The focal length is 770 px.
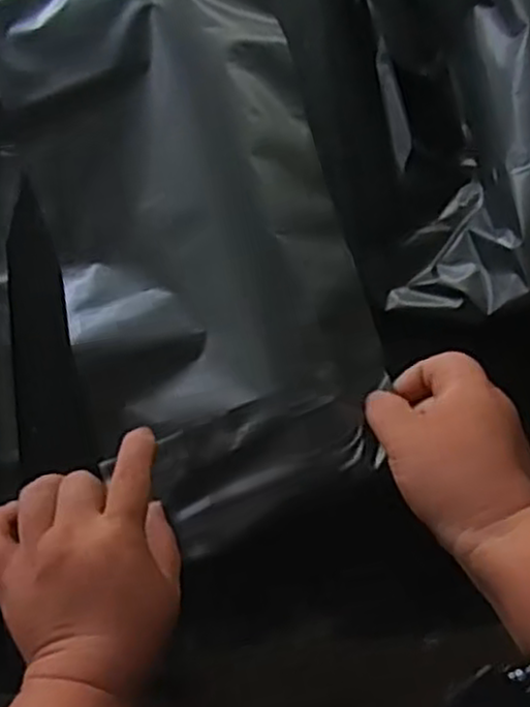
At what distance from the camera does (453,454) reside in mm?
387

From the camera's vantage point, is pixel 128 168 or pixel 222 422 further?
pixel 128 168

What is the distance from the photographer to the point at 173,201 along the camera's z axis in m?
0.499

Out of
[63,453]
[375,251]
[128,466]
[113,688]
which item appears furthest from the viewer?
[375,251]

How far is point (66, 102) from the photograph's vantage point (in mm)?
524

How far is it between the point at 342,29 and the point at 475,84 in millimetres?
110

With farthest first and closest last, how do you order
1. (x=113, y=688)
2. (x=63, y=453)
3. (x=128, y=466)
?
(x=63, y=453), (x=128, y=466), (x=113, y=688)

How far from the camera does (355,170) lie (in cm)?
53.2

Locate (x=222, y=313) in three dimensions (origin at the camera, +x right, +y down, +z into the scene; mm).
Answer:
(-26, -24, 475)

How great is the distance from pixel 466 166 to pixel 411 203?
5.0 centimetres

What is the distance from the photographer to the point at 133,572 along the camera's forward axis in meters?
0.392

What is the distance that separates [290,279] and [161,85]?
15.8 centimetres

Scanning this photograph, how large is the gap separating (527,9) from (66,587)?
0.440m

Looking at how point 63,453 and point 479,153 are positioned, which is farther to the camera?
point 479,153

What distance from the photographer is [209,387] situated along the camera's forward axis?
0.464m

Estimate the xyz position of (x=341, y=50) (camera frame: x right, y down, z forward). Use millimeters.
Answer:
(55, -219, 572)

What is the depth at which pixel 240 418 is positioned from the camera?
44.7cm

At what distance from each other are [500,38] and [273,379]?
0.270 metres

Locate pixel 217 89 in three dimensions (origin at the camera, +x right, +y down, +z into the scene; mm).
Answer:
(-30, -168, 499)

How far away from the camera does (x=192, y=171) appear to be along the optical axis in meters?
0.497

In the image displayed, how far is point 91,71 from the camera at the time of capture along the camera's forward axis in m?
0.523

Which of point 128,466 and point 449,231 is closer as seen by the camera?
point 128,466

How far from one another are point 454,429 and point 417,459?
0.93 inches
